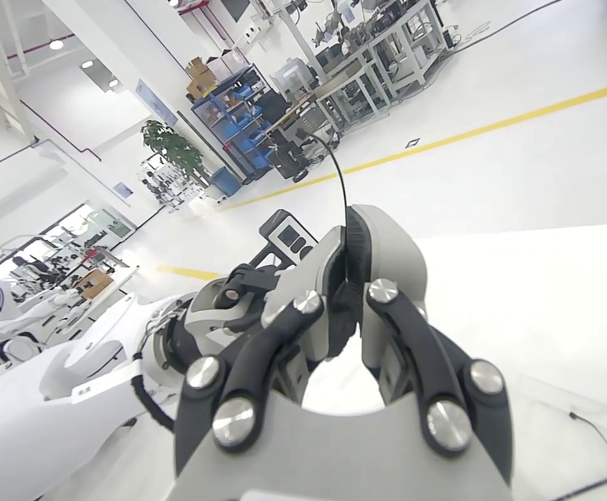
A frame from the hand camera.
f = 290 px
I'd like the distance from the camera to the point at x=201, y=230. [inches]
Somewhere near 189.1 inches.
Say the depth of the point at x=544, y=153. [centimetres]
I'd say 129.8 centimetres.
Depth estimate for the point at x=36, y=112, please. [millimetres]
I'd say 5684 millimetres.
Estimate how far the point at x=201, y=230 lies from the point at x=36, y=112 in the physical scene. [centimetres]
About 397.2 centimetres, straight-line.
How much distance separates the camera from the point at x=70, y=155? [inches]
The point at x=70, y=155 sits about 235.0 inches away.
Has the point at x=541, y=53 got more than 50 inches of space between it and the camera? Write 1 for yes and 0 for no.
1
